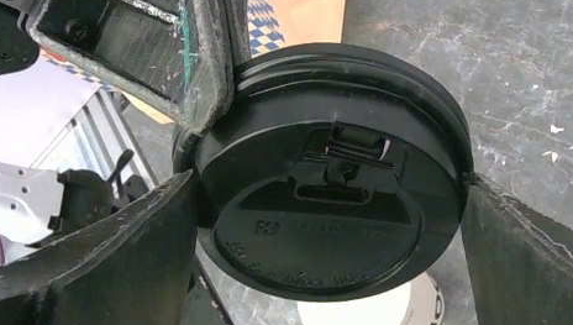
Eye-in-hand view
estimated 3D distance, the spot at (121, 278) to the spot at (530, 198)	40.9 cm.
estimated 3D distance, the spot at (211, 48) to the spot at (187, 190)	3.6 cm.
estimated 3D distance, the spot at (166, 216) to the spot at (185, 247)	2.0 cm.
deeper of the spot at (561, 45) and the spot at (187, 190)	The spot at (561, 45).
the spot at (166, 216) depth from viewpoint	12.0 cm.
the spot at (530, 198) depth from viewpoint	43.3 cm.
